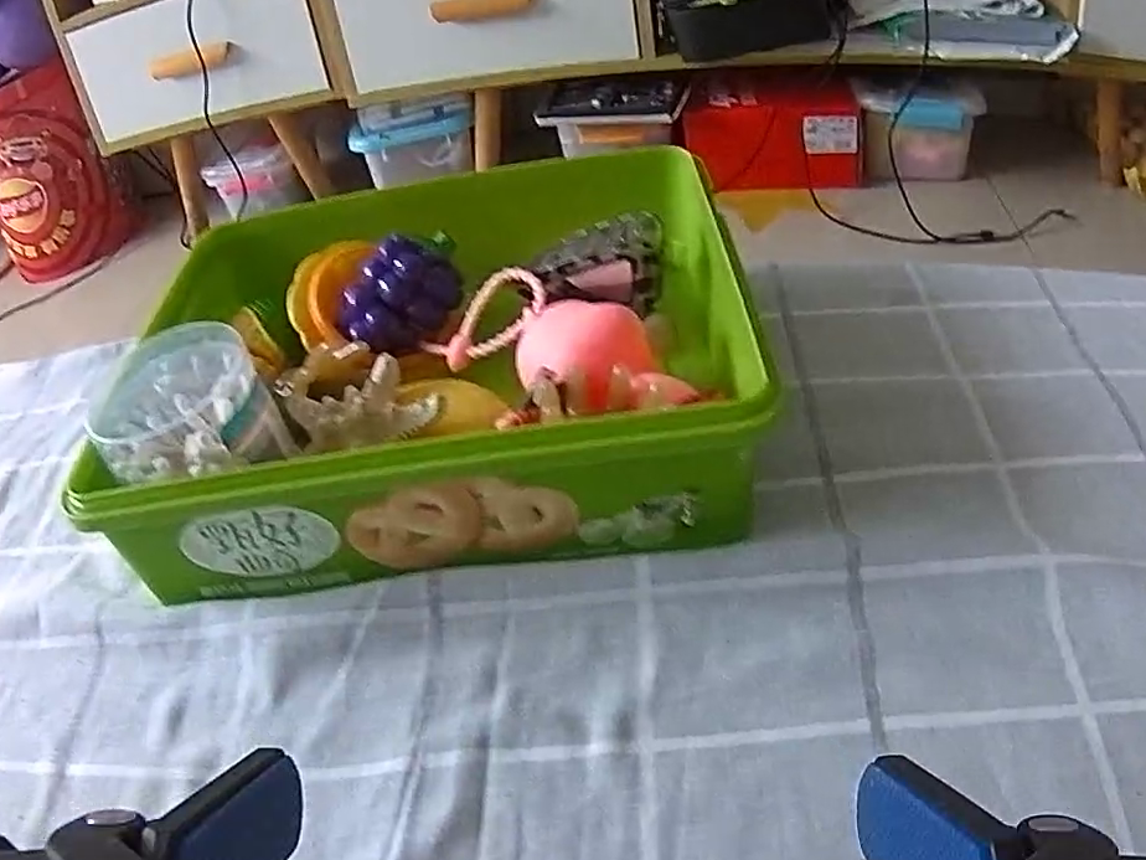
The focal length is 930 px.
Operator: Grasp planning: width of the pink round toy at pixel (567, 339) (cm)? Digits only.
Robot: 5.2
Operator: Distance from camera: which is greater, the grey-and-white checked cloth at pixel (581, 782) or the pink round toy at pixel (567, 339)?
Robot: pink round toy
Operator: Work out how far the green plastic box at pixel (608, 485) is from the camera's viewpoint. Measure in cm. Digits only.
Robot: 29.8
